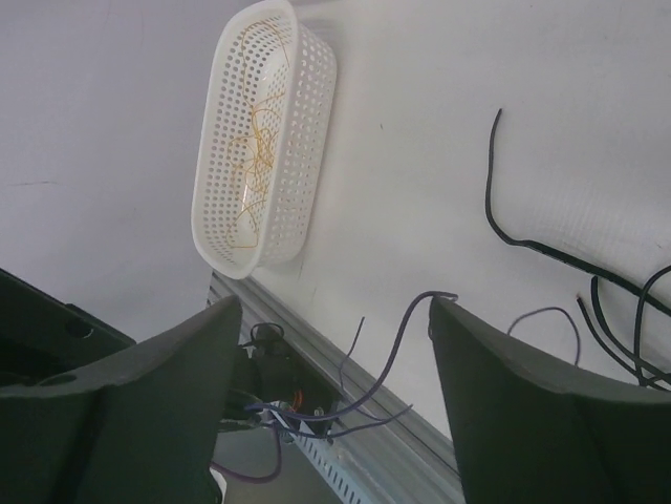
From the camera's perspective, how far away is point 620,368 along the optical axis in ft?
0.93

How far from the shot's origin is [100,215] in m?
0.65

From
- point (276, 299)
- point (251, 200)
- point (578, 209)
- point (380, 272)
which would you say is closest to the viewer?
point (578, 209)

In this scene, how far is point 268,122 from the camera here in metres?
0.65

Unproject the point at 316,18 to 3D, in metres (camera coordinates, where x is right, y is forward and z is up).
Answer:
(-0.029, 0.571, 0.336)

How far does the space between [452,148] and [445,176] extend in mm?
28

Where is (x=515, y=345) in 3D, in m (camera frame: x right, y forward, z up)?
(0.041, 0.094, -0.020)

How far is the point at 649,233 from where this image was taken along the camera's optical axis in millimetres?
273

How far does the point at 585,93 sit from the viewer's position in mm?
305

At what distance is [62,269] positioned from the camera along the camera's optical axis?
644 millimetres

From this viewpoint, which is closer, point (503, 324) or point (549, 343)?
point (549, 343)

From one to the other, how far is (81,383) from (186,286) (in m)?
0.75

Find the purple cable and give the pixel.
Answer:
(391, 358)

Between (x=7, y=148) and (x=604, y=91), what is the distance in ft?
2.29

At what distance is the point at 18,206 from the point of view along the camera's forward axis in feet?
1.91

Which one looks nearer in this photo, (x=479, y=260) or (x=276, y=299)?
(x=479, y=260)

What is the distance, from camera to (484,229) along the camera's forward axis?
1.198 feet

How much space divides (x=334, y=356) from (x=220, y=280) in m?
0.35
